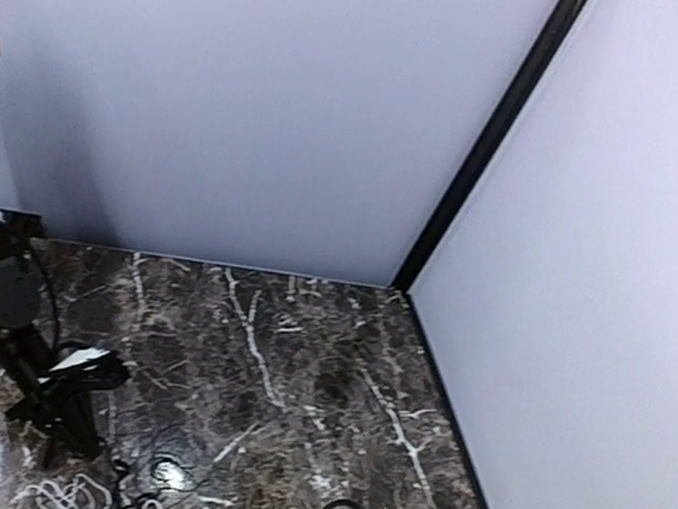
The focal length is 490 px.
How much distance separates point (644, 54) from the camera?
53.7 centimetres

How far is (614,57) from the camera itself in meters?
0.587

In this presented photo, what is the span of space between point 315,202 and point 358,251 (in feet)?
0.505

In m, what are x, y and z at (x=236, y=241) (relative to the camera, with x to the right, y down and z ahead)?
(-0.188, -0.024, 0.877)

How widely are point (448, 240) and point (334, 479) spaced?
0.500 metres

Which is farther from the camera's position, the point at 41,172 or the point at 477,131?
the point at 477,131

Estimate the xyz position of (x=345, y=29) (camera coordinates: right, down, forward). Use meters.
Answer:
(0.006, -0.328, 0.656)

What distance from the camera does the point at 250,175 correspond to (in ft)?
2.591

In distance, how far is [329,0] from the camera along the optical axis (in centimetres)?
62.1

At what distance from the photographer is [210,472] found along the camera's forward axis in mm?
545

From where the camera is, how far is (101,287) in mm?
695

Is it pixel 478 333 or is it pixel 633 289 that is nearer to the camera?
pixel 633 289

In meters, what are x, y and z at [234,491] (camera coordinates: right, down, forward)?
(-0.131, 0.288, 0.538)

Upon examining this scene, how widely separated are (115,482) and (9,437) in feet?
0.480

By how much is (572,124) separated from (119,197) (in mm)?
728

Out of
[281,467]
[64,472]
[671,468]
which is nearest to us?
[671,468]

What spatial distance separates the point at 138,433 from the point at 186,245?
0.392 metres

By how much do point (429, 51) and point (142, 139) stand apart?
1.512 feet

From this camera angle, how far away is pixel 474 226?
843mm

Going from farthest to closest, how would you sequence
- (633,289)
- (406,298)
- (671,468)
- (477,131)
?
(406,298) > (477,131) > (633,289) > (671,468)

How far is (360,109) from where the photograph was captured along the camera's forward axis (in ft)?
2.469

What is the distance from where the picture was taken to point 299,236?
2.946ft

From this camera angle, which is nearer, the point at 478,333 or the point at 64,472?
the point at 64,472
